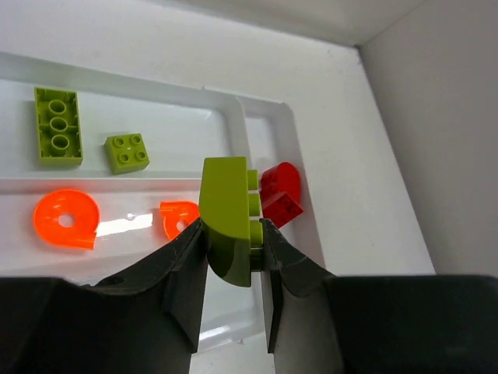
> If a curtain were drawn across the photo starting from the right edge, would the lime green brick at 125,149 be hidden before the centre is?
no
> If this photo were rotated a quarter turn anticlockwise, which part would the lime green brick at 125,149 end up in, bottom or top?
bottom
